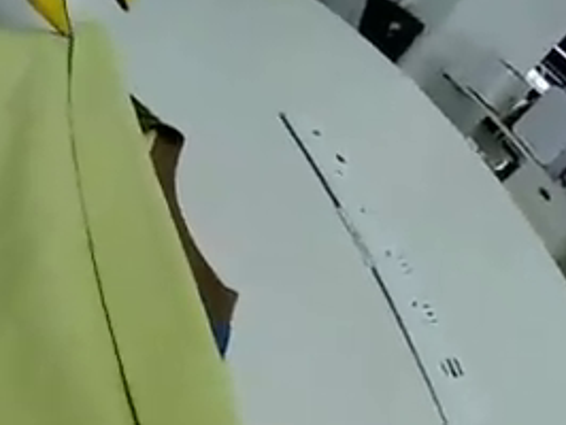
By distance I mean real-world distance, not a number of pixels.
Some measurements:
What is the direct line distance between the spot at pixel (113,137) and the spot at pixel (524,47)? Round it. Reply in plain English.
Somewhere around 130 inches.

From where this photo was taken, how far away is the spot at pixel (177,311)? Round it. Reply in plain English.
7 inches.

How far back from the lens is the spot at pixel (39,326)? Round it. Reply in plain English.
Estimated at 5 inches.

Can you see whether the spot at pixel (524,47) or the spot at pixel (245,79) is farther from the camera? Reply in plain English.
That's the spot at pixel (524,47).

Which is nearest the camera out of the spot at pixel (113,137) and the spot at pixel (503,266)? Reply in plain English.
I'd say the spot at pixel (113,137).

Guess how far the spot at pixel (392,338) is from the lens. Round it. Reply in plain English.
Its depth is about 10 inches.

